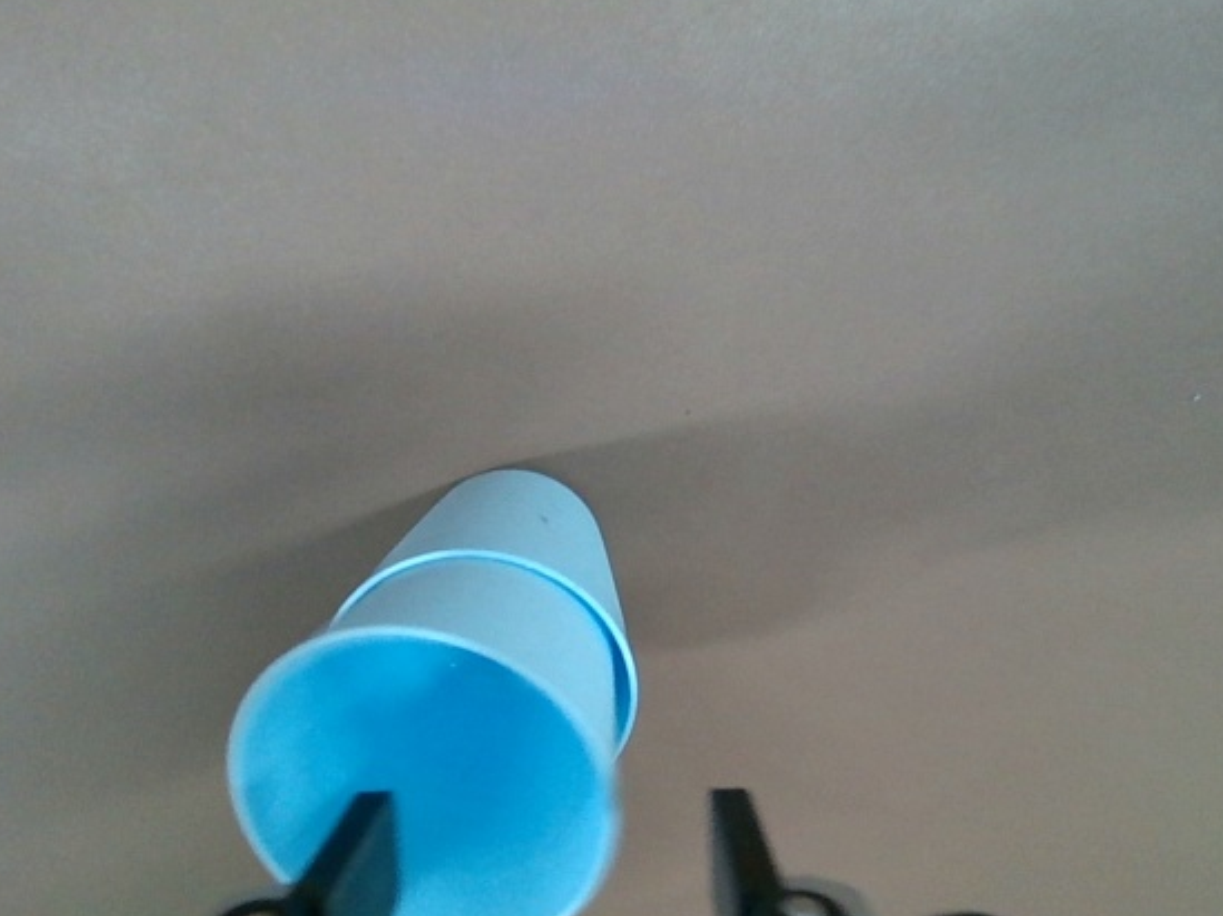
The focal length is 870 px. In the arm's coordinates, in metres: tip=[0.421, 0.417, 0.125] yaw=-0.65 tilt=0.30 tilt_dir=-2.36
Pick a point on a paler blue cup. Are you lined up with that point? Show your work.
Paler blue cup: pixel (468, 683)
Going straight down, the gripper lands at: (554, 823)
Gap right in the picture ≈ -0.022 m
Gap up in the picture ≈ 0.007 m
Picture right, in the arm's axes = (cos(yaw), sin(yaw)) = (cos(-0.65), sin(-0.65)) = (0.796, -0.605)
Picture up, in the arm's axes = (-sin(yaw), cos(yaw)) = (0.605, 0.796)
Move = gap right * picture right + gap up * picture up = -0.022 * (0.796, -0.605) + 0.007 * (0.605, 0.796) = (-0.013, 0.019) m
Goal = tip + move = (0.421, 0.417) + (-0.013, 0.019) = (0.408, 0.436) m
Length of the move = sqrt((-0.013)^2 + 0.019^2) = 0.023 m
Lined up (within 0.02 m)? 0.023 >= 0.02, so no
